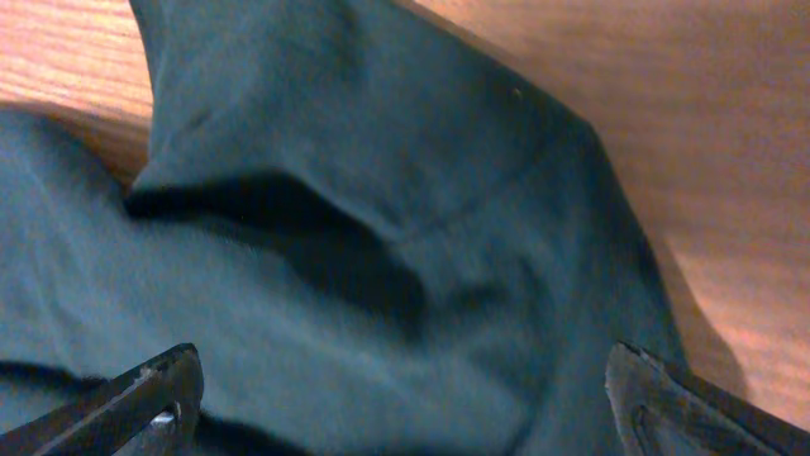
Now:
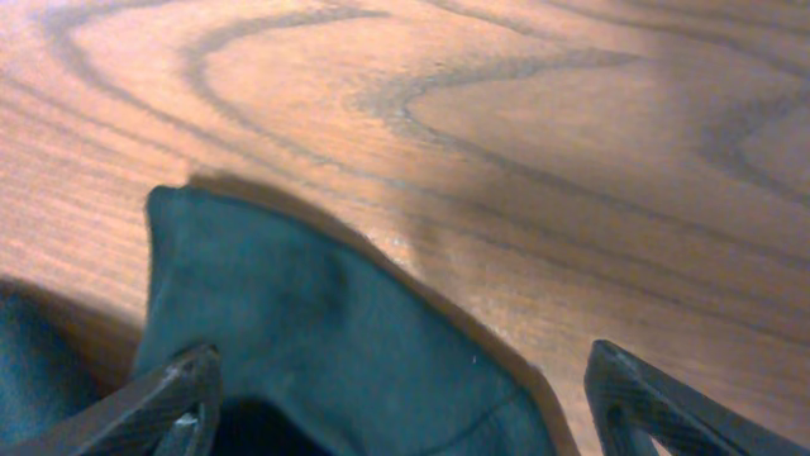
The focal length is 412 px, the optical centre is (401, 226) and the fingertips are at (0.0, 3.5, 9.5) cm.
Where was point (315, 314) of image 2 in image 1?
[327, 69]
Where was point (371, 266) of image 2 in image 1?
[382, 2]
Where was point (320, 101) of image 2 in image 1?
out of view
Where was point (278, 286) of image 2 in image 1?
[275, 31]
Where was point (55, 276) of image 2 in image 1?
[63, 89]
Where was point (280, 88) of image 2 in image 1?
out of view
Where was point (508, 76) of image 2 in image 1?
out of view
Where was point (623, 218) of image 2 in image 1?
out of view
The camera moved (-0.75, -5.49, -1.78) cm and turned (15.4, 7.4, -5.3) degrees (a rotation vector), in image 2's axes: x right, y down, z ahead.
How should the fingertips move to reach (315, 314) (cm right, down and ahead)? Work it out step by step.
Same point in image 1: (327, 69)
Lens distortion: small
Corrected for the turn = (327, 69) rotated by (-15.4, -7.4, 5.3) degrees = (286, 176)
Shift in y = 176 - 314 = -138 px
Pixels from centre = 176 - 226 = -50 px
Depth = (focal length * move down - pixels from centre * move ahead) / shift = (412 * (-5.49) - (-50) * (-1.78)) / (-138) = (-2261.88 - 89) / (-138) = -2350.88 / (-138) = 17.0 cm
Right of the camera = (x - centre x) * depth / focal length = (315 - 401) * 17.0 / 412 = -3.5 cm
Down from the camera = (y - centre y) * depth / focal length = (314 - 226) * 17.0 / 412 = 3.6 cm
Offset = (right, down, depth) - fingertips = (-3.5, 3.6, 17.0) - (0.0, 3.5, 9.5) = (-3.5, 0.1, 7.5) cm
Between the fingers? no
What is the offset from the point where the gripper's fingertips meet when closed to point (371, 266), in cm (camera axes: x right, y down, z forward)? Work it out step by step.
Same point in image 1: (382, 2)
Lens distortion: small
Corrected for the turn = (382, 2) rotated by (-15.4, -7.4, 5.3) degrees = (347, 125)
Shift in y = 125 - 266 = -141 px
Pixels from centre = 125 - 226 = -101 px
Depth = (focal length * move down - pixels from centre * move ahead) / shift = (412 * (-5.49) - (-101) * (-1.78)) / (-141) = (-2261.88 - 179.78) / (-141) = -2441.66 / (-141) = 17.3 cm
Right of the camera = (x - centre x) * depth / focal length = (371 - 401) * 17.3 / 412 = -1.3 cm
Down from the camera = (y - centre y) * depth / focal length = (266 - 226) * 17.3 / 412 = 1.7 cm
Offset = (right, down, depth) - fingertips = (-1.3, 1.7, 17.3) - (0.0, 3.5, 9.5) = (-1.3, -1.8, 7.8) cm
Between the fingers? no
